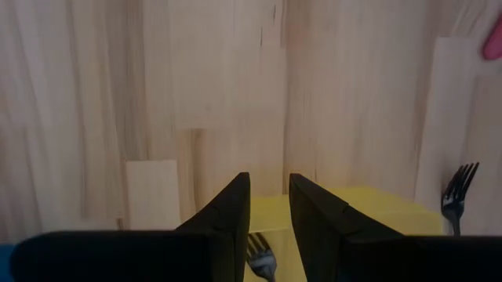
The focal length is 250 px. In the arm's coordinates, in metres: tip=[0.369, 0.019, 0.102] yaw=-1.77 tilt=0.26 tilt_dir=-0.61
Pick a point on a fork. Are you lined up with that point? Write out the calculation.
Fork: pixel (453, 195)
Going straight down, the gripper lands at: (251, 150)
Error right in the image ≈ 0.210 m
Error up in the image ≈ -0.053 m
Image right, in the arm's axes = (cos(yaw), sin(yaw)) = (cos(-1.77), sin(-1.77)) = (-0.198, -0.980)
Image up, in the arm's axes = (-sin(yaw), cos(yaw)) = (0.980, -0.198)
Move = error right * image right + error up * image up = 0.210 * (-0.198, -0.980) + (-0.053) * (0.980, -0.198) = (-0.094, -0.195) m
New position = tip + move = (0.369, 0.019) + (-0.094, -0.195) = (0.275, -0.176) m
Length of the move = sqrt((-0.094)^2 + (-0.195)^2) = 0.216 m
Lined up (within 0.02 m)? 0.216 >= 0.02, so no
